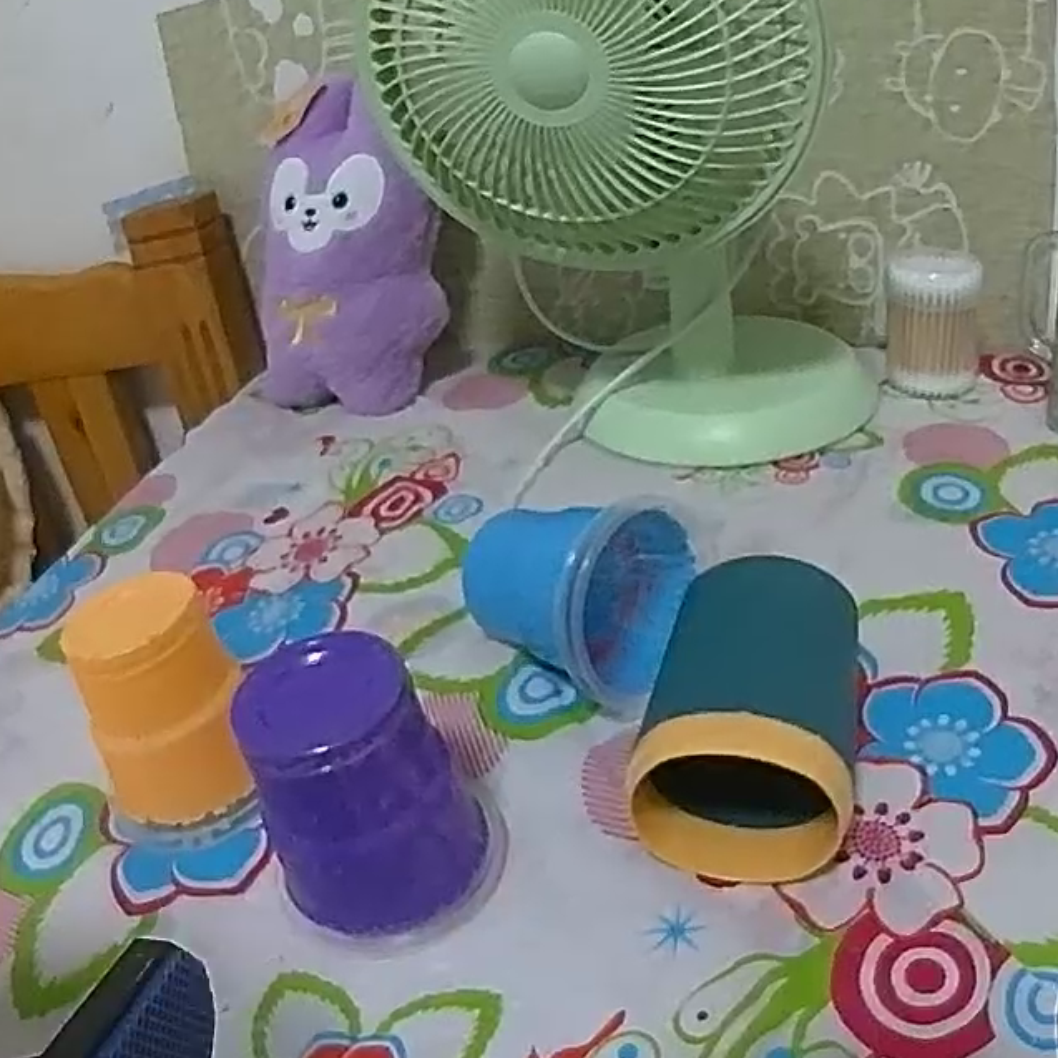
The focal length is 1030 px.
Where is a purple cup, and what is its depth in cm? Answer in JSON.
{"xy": [377, 831], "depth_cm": 27.9}
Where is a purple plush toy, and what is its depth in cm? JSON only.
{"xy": [351, 299], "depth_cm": 58.1}
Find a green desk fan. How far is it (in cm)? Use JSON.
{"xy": [590, 14], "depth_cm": 35.3}
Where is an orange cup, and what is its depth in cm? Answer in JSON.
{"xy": [146, 658], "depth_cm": 30.9}
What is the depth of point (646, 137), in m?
0.388
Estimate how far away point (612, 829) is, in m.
0.331
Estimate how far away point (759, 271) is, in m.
0.618
